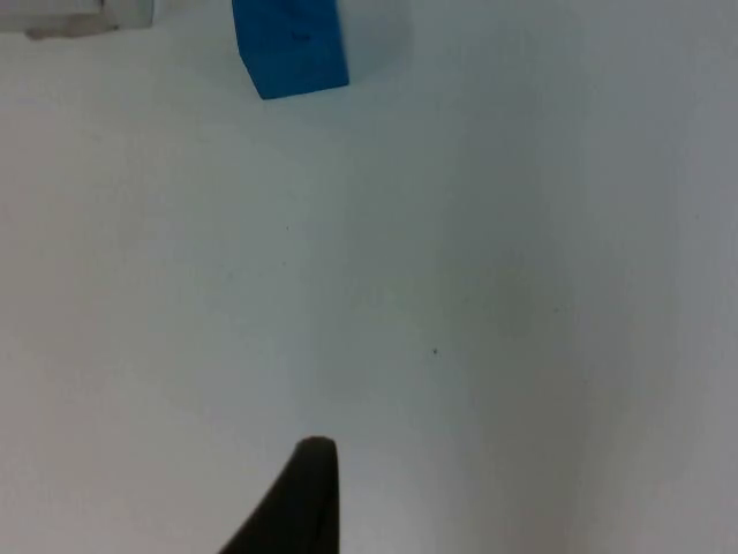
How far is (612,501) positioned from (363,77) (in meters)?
0.251

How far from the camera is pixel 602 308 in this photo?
1.152 feet

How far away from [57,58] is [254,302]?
0.184 metres

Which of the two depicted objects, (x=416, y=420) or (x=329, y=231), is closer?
(x=416, y=420)

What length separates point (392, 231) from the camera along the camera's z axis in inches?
14.42

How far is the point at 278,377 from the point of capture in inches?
13.97

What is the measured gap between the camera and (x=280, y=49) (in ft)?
1.120

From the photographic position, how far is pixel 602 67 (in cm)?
37.7

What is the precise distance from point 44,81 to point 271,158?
0.138m

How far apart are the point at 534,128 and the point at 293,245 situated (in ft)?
0.463

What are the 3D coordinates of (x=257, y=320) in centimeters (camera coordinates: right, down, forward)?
(-5.7, 1.2, 36.2)

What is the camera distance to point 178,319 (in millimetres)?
365

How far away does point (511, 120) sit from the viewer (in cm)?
37.4

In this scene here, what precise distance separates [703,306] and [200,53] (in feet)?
0.976

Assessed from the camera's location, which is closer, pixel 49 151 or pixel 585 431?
pixel 585 431

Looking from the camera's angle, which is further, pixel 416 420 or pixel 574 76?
pixel 574 76

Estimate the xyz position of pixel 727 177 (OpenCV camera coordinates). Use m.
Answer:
(0.182, -0.061, 0.360)

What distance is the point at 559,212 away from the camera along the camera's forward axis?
1.189 feet

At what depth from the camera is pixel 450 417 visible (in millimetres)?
345

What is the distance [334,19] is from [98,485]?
255 millimetres

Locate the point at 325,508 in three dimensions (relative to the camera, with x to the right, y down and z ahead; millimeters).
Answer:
(-6, 28, 93)
